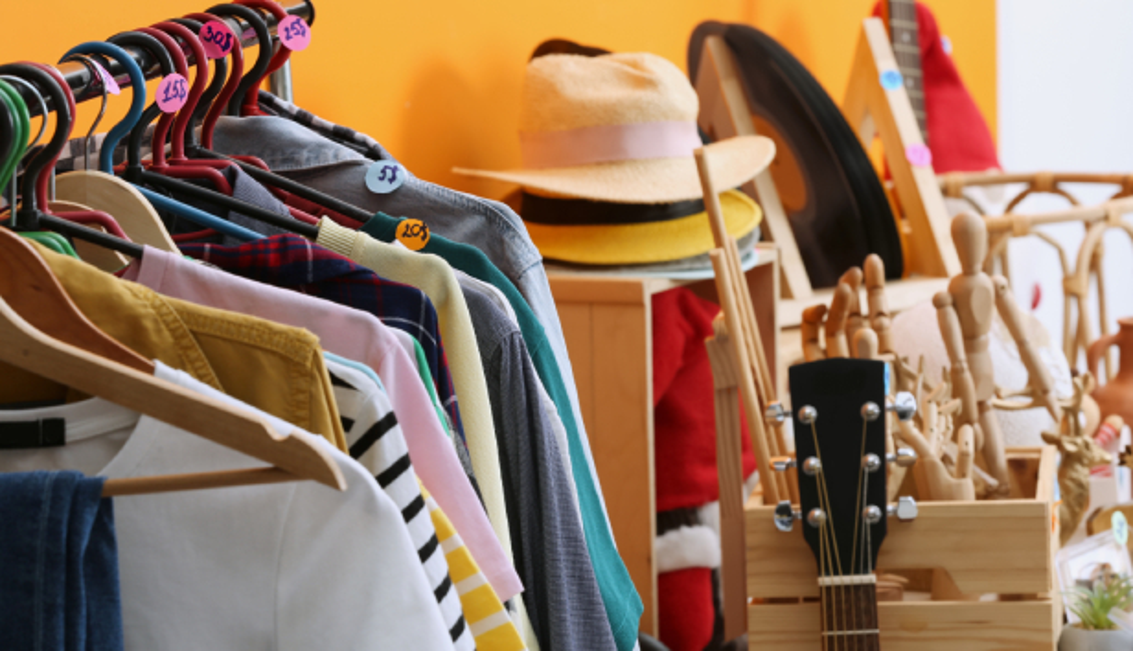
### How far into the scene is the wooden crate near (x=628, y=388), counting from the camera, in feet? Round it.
Roughly 6 feet from the viewpoint.

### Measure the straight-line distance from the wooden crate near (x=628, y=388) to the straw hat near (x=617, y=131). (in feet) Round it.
~1 foot

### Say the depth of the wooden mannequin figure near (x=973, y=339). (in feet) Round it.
About 5 feet.

